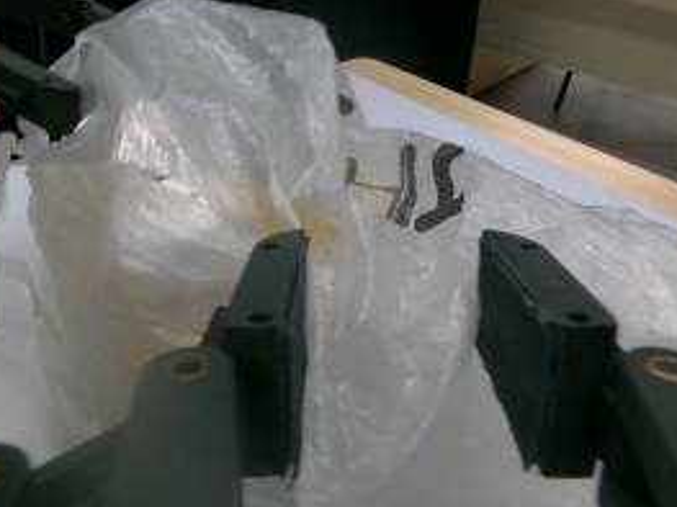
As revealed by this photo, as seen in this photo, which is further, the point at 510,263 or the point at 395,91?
the point at 395,91

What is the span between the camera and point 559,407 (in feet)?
0.242

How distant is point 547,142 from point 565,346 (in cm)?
45.5

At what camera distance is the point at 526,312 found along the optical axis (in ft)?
0.261

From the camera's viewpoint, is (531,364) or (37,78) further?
(37,78)

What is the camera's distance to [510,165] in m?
0.435

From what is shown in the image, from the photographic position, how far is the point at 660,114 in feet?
6.118

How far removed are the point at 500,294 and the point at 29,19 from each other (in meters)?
0.283

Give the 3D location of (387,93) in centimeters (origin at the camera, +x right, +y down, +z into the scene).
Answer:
(4.9, -16.0, 55.6)

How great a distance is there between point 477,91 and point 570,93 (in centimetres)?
34.0

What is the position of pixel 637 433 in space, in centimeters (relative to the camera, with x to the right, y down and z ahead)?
(3.4, 2.0, 6.3)

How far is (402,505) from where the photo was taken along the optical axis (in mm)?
244

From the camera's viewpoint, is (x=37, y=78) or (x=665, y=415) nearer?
(x=665, y=415)

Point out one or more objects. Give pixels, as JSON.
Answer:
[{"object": "bag", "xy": [418, 184]}]

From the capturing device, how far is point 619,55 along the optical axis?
1.412 m

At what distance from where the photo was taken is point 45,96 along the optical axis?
0.727 ft

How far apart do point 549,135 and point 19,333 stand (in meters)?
0.445

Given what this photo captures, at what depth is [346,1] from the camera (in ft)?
4.466
